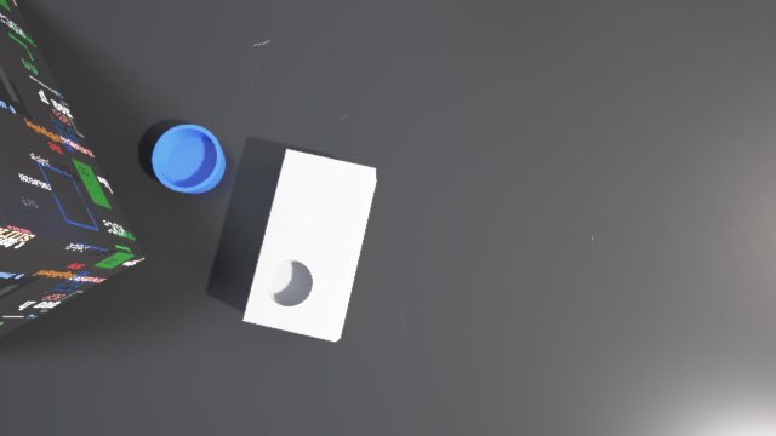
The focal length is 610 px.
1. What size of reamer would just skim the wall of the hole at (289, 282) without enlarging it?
2.0 cm
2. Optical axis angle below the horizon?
82 deg
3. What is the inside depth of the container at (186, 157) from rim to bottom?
1.0 cm
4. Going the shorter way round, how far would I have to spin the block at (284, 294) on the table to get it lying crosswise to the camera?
77 deg
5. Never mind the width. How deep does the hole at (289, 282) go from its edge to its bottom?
1.2 cm
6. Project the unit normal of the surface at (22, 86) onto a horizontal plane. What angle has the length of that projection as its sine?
90 deg
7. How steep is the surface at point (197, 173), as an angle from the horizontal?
0 deg
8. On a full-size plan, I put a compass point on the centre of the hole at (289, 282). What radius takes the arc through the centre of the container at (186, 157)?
7.5 cm
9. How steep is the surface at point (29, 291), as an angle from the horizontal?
90 deg
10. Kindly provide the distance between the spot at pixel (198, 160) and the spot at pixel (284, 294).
7.7 cm
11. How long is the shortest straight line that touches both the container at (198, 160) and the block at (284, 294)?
3.0 cm
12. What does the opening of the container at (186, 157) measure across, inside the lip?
2.7 cm
